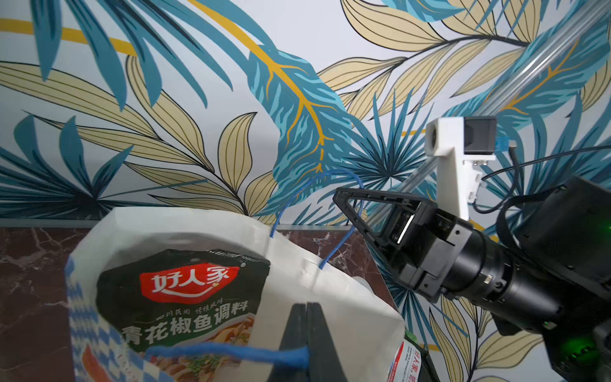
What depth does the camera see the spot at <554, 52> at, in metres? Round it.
Somewhere near 0.52 m.
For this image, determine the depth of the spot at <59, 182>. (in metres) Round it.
0.41 m from the camera.
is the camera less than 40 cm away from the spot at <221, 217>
Yep
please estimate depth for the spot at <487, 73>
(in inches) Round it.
Estimated at 22 in.
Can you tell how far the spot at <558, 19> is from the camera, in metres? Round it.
0.50 m or so.
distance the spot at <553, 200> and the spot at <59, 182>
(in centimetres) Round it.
70 cm or so.
